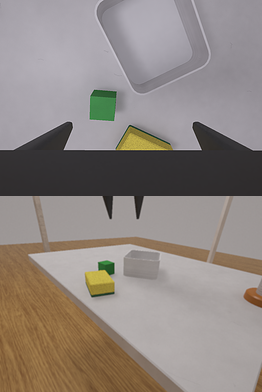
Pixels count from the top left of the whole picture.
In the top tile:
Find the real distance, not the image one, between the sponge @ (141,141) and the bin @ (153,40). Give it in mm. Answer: 165 millimetres
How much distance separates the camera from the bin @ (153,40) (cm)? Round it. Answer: 28 centimetres
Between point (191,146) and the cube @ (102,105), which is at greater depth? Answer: point (191,146)
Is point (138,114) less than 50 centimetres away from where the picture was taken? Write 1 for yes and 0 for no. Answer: 1
